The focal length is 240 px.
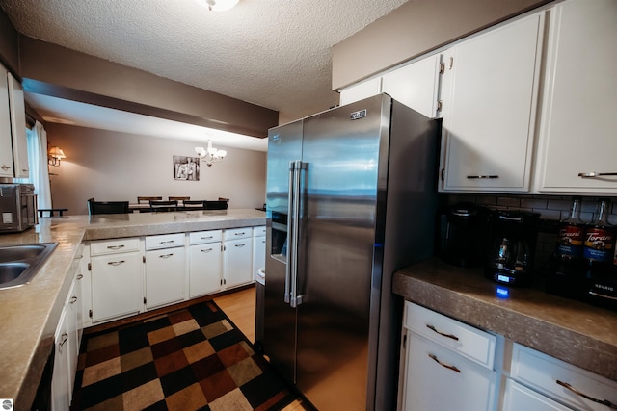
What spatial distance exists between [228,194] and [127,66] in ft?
18.0

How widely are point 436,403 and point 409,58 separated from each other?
1821 mm

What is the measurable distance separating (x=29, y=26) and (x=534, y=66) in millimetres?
3142

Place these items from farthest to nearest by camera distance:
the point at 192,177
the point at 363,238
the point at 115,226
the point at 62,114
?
the point at 192,177 → the point at 62,114 → the point at 115,226 → the point at 363,238

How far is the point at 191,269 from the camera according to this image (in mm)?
2600

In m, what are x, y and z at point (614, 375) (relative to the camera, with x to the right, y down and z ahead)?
(0.88, 0.49, 0.68)

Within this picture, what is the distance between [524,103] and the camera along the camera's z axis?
1.08 meters

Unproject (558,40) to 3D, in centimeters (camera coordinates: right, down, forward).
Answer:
(105, -69, 99)

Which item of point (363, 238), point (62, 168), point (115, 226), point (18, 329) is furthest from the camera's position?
point (62, 168)

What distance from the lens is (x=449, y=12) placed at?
126cm

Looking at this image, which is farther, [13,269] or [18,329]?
[13,269]

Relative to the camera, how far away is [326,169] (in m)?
1.26

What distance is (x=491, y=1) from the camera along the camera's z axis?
1136 millimetres

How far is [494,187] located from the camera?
1183mm

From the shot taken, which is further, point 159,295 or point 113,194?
point 113,194

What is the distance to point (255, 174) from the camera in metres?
8.06

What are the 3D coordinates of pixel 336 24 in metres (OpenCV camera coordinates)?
(0.19, -1.20, 1.56)

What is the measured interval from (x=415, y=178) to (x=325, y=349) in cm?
106

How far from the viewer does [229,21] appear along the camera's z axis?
1561 millimetres

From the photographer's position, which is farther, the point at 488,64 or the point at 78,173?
the point at 78,173

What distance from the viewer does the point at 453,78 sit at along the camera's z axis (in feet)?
4.21

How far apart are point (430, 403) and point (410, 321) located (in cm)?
36

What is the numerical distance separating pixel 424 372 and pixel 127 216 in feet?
11.1
